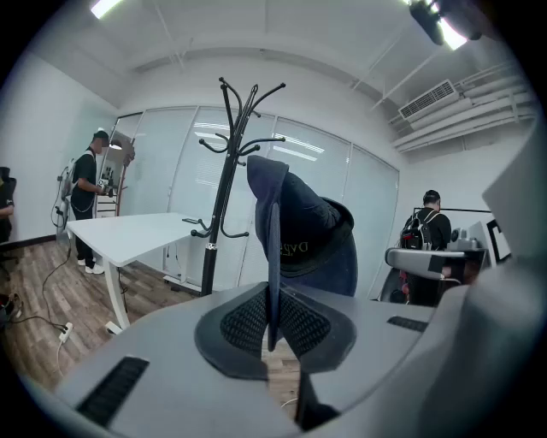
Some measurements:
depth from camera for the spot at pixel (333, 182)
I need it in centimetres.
147.2 centimetres
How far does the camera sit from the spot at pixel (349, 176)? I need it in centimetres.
147.7 centimetres
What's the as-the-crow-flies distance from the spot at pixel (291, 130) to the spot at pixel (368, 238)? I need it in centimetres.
178.1 centimetres
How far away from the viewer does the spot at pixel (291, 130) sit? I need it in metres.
1.371 metres
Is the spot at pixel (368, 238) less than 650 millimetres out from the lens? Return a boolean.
false
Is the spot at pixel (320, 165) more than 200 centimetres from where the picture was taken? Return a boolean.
false
